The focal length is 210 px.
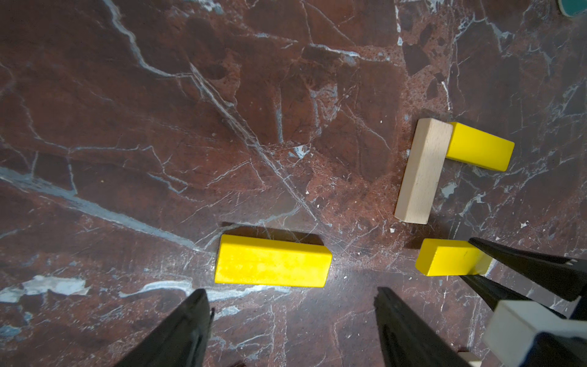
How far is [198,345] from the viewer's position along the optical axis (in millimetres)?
85

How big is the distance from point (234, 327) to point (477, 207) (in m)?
0.288

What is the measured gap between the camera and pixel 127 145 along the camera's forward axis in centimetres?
13.0

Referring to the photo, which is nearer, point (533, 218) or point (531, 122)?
point (531, 122)

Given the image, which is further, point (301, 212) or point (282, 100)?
point (301, 212)

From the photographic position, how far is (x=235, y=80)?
5.56 inches

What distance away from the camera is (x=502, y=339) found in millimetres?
120

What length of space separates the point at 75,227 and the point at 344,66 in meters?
0.213

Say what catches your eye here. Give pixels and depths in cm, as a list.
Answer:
- tan block [420,171]: 18.5 cm
- loose yellow block [271,265]: 15.7 cm

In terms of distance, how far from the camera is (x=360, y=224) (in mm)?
194

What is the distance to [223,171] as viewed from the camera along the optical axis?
0.150m

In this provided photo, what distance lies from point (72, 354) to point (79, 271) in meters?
0.059

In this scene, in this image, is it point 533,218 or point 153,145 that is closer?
point 153,145

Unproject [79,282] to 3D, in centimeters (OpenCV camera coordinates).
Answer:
(-14.1, 6.2, 13.6)

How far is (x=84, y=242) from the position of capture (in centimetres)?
13.2

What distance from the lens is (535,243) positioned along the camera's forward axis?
29.0cm

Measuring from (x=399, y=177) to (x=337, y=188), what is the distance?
6.6cm

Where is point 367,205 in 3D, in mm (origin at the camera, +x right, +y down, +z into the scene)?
(71, 20, 193)
